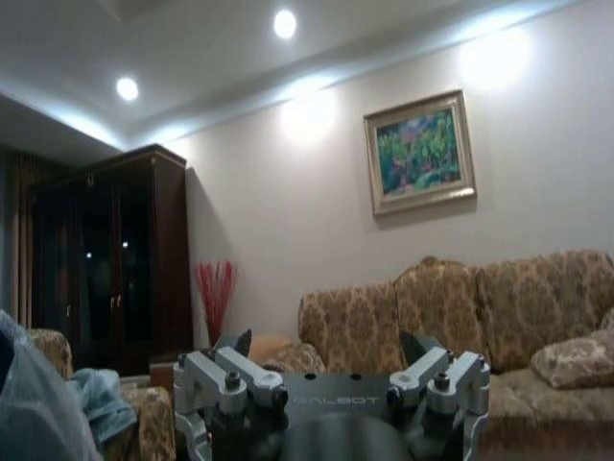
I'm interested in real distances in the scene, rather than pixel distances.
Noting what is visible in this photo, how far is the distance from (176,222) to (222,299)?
2.364 feet

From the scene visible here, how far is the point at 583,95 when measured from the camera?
2.232 m

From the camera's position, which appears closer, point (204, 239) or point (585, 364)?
point (585, 364)

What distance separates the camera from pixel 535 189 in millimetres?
2276

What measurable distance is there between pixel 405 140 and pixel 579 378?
1.626m

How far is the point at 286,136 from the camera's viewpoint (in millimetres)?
2892

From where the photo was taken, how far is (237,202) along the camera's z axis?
2.976 metres

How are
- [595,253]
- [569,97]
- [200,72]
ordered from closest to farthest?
1. [595,253]
2. [569,97]
3. [200,72]

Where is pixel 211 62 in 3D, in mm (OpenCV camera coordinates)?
(-862, -1155, 2747)

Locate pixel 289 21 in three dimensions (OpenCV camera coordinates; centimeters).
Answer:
(-15.8, -127.8, 245.8)

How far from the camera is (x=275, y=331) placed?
107.82 inches

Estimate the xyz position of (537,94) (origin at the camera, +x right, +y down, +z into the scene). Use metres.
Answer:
(1.715, -0.803, 2.319)

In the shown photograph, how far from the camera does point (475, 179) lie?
2398mm

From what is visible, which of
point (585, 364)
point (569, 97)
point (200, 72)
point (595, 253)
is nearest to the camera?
point (585, 364)

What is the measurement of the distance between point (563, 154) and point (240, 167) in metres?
2.620

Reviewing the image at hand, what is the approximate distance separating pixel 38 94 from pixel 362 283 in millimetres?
2929

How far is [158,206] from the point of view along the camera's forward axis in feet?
9.016

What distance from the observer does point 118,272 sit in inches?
110.02

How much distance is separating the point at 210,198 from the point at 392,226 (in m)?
1.743

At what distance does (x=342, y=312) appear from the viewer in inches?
89.96

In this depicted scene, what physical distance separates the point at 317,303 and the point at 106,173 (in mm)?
2199

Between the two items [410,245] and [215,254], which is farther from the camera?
[215,254]

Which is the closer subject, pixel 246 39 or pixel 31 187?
pixel 246 39
